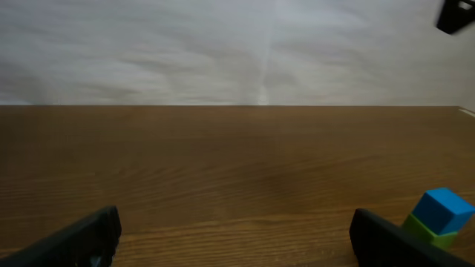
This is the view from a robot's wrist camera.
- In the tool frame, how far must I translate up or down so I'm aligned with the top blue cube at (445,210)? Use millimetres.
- In the gripper's own frame, the vertical correction needed to align with the top blue cube at (445,210) is 75 mm down.
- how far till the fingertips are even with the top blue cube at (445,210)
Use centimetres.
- The top blue cube at (445,210) is 9.5 cm ahead.
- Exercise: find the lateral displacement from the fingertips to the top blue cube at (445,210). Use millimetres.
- About 177 mm right.
